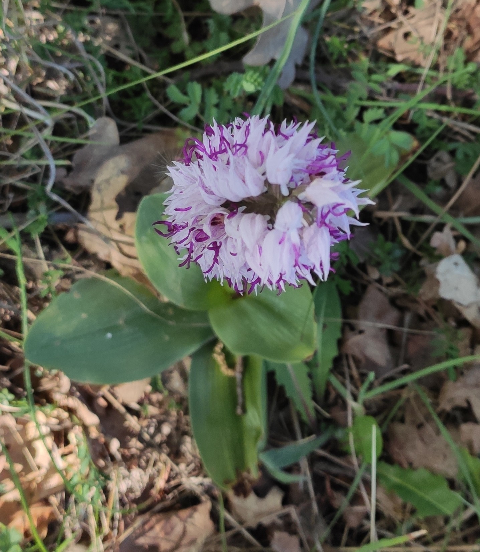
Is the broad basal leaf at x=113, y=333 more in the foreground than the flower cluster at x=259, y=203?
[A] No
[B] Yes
A
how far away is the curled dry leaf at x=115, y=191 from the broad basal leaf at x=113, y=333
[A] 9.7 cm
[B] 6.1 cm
B
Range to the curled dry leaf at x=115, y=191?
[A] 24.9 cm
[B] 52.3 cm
A
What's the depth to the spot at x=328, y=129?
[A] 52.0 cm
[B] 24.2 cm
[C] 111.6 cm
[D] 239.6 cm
B
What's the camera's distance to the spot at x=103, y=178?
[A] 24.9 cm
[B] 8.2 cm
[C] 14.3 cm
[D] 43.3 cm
A
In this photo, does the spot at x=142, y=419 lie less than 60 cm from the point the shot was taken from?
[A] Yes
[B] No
A
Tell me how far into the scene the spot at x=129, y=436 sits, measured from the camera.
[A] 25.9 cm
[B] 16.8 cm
A
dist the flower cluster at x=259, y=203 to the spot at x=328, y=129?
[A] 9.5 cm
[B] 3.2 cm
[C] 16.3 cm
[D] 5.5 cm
A
